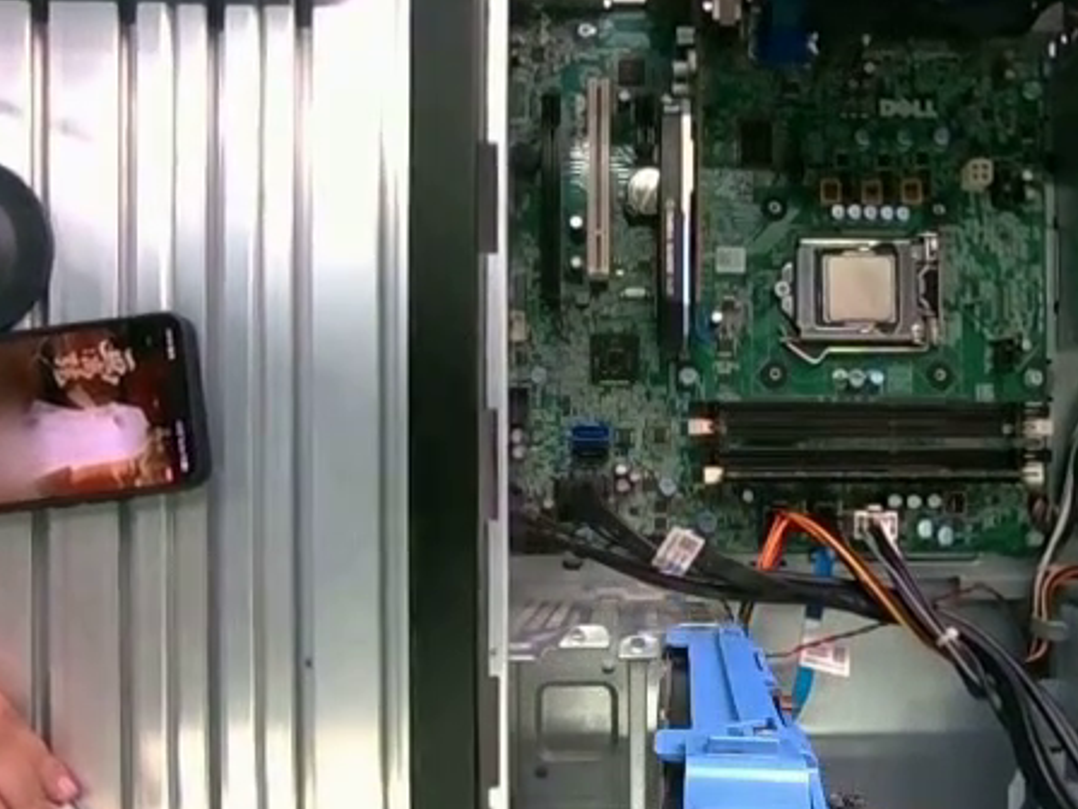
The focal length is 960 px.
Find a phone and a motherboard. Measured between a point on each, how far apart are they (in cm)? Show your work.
Phone: pixel (58, 415), depth ≈ 41.7 cm
Motherboard: pixel (780, 280), depth ≈ 42.3 cm
Gap in the image plane ≈ 32.4 cm
Depth gap = 42.3 - 41.7 = 0.6 cm
Distance = √(gap in the image plane² + depth gap²) = √(32.4² + 0.6²) = 32.4 cm
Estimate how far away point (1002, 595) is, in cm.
43.3
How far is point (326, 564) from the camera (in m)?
0.433
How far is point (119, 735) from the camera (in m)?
0.431
